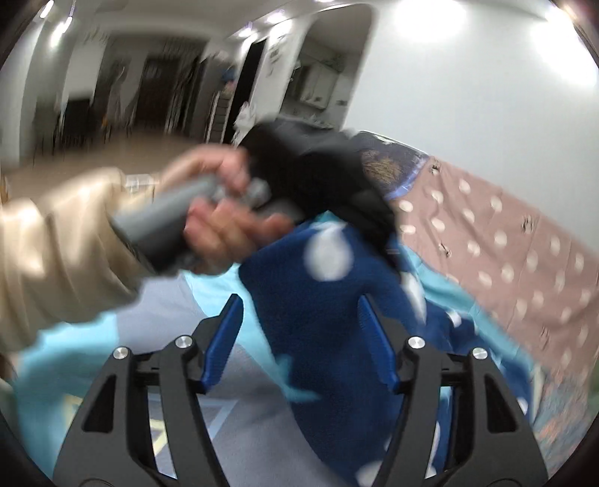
Could you estimate how far the surface at (x=490, y=286) is from the camera? -> approximately 58.0 cm
The surface at (x=198, y=216) to the surface at (x=282, y=52), how far? -> approximately 288.5 cm
Quick one: depth of the surface at (x=393, y=51)? -> approximately 110.0 cm
does the surface at (x=200, y=140) exceed 200 cm in distance from the camera
(Y/N) -> Y
How much distance separates the camera from the surface at (x=436, y=190)? -> approximately 94.8 cm
In this image, which is closer: the surface at (x=198, y=216) or the surface at (x=282, y=52)? -> the surface at (x=198, y=216)
